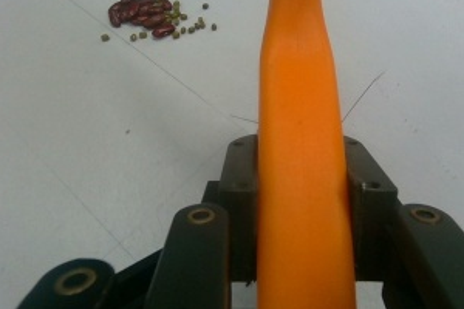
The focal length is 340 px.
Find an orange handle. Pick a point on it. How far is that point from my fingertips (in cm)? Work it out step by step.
Where the fingertips would meet: at (288, 163), depth ≈ 11.2 cm
Orange handle: at (307, 294), depth ≈ 7.2 cm
Ahead = object depth - fingertip depth = 7.2 - 11.2 = -4.0 cm
Right of the fingertips ≈ 0.1 cm
Down from the fingertips ≈ 2.6 cm
Straight-line distance = √(ahead² + right² + down²) = √((-4.0)² + 0.1² + 2.6²) = 4.8 cm
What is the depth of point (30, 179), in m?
0.185
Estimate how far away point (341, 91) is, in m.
0.222
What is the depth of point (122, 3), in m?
0.255
